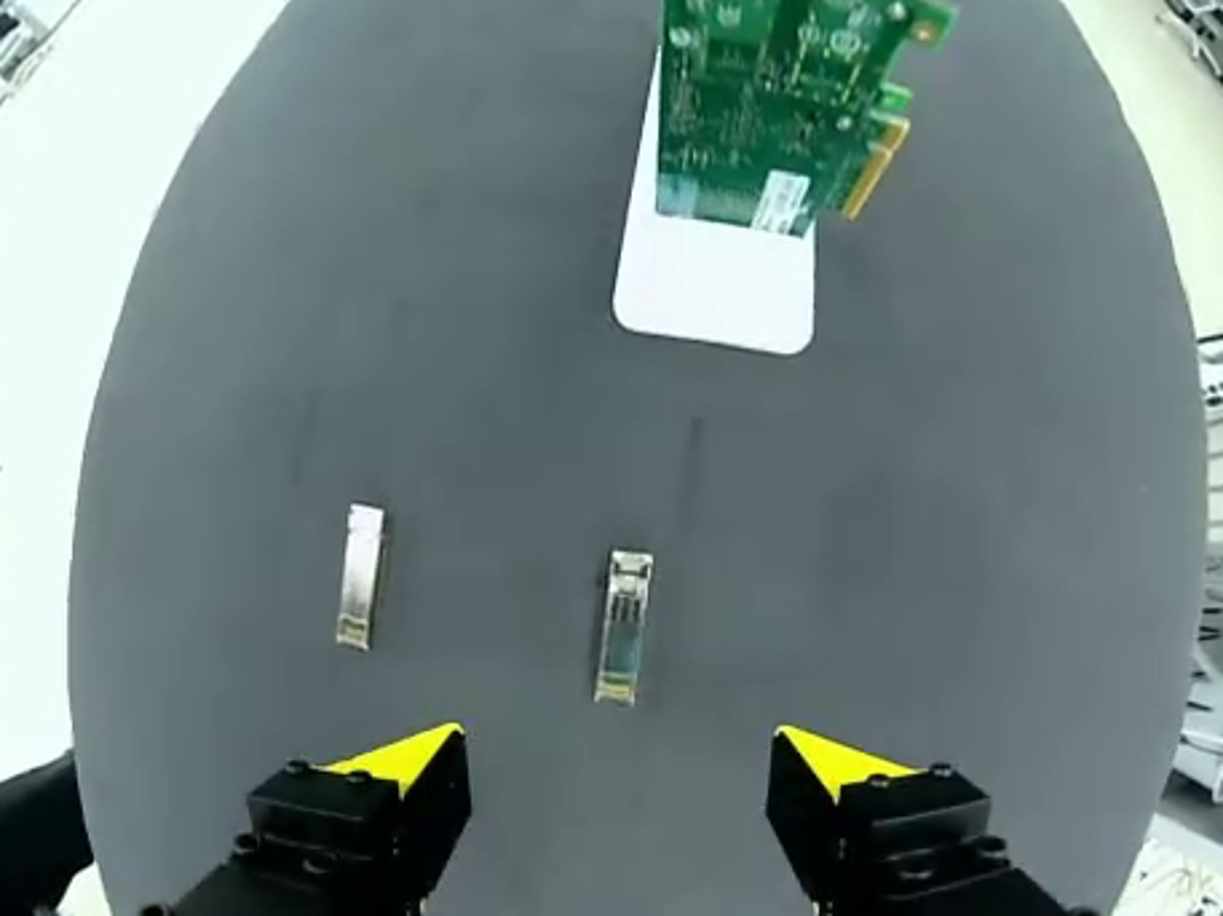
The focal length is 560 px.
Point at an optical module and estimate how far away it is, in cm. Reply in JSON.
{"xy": [622, 628], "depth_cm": 20.8}
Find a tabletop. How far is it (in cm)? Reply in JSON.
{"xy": [445, 277], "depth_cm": 21.9}
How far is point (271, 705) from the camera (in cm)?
20.9
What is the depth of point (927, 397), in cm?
21.5
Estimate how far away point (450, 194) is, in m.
0.222
